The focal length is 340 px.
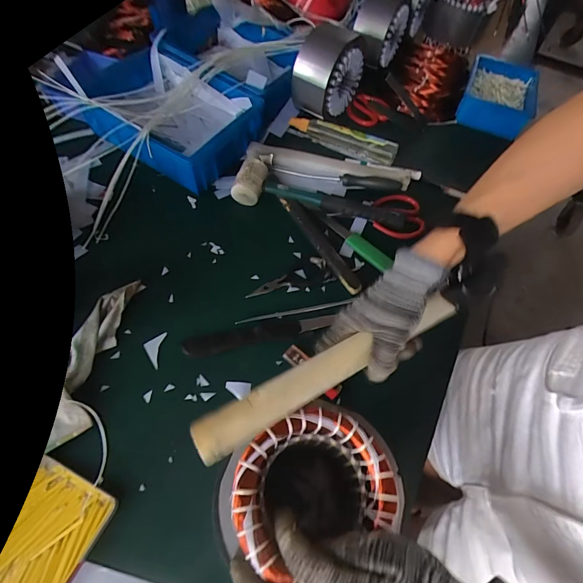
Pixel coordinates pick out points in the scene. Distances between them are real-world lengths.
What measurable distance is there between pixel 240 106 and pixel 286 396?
20.98 inches

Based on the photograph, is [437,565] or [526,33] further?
[526,33]

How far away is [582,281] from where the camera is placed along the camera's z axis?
174.0 centimetres

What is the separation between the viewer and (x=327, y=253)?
53.0 centimetres

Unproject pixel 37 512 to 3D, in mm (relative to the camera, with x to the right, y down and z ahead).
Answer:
(-263, 228, 356)

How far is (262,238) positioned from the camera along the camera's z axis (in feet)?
1.816

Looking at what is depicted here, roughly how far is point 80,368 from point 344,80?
63.0cm

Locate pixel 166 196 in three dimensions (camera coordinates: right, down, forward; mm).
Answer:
(-213, -161, 587)

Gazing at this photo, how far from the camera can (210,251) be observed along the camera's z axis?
1.766 feet

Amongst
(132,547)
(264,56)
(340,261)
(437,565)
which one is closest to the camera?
(437,565)

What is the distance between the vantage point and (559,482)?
11.23 inches

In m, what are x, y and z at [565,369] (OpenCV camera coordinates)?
(0.259, 0.074, 0.326)

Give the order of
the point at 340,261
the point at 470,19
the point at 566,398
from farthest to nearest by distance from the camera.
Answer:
the point at 470,19, the point at 340,261, the point at 566,398

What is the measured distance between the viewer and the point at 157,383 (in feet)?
1.424

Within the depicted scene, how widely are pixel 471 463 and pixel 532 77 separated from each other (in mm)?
829

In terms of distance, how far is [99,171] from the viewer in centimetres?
59.3

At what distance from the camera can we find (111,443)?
1.292 feet

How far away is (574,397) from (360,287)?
271 mm

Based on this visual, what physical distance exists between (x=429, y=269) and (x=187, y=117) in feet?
1.702

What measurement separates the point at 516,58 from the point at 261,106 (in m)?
0.964

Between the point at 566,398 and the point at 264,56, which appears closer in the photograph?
the point at 566,398

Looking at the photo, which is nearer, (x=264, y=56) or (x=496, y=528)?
(x=496, y=528)

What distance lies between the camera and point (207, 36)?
0.721m
